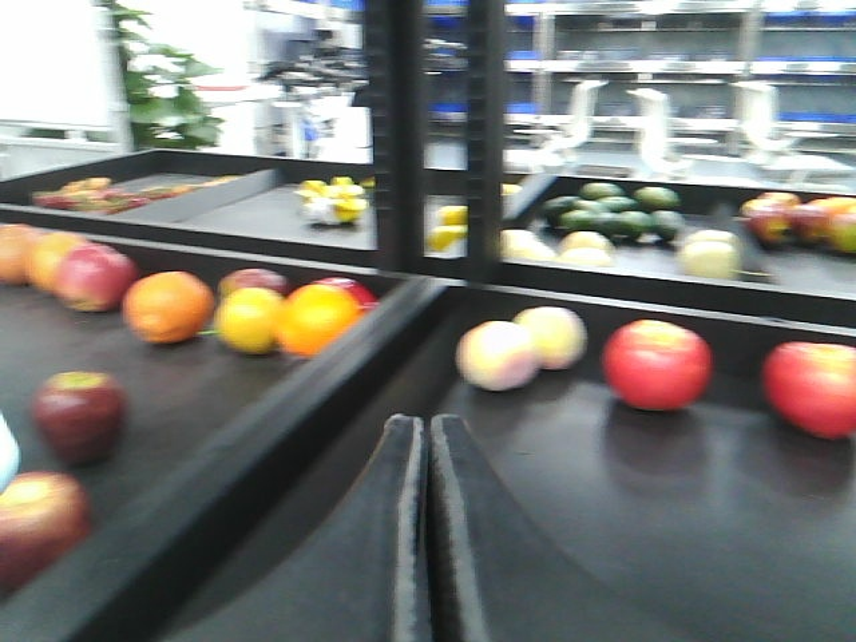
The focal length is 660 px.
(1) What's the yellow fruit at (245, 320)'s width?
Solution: 74 mm
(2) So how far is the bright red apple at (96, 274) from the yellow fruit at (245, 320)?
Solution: 285 mm
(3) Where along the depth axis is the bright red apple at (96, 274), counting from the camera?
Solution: 923 mm
